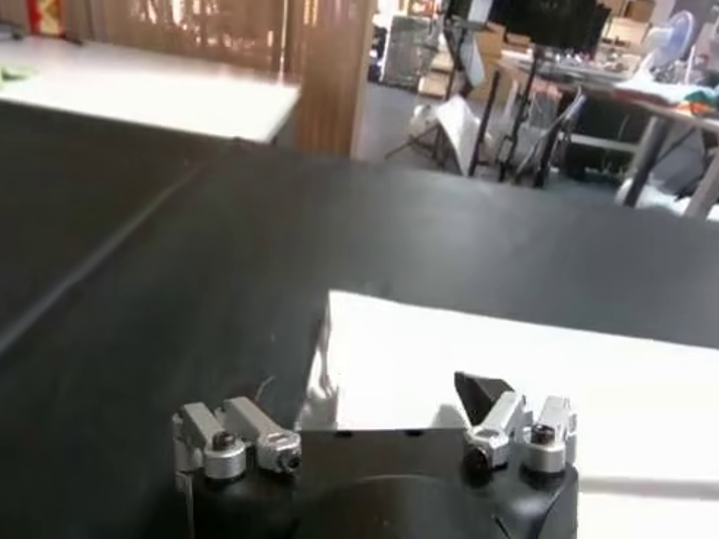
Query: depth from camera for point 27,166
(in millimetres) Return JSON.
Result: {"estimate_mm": 434}
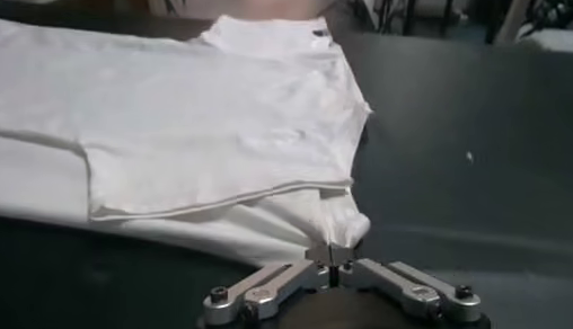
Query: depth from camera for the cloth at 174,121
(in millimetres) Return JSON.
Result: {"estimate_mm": 342}
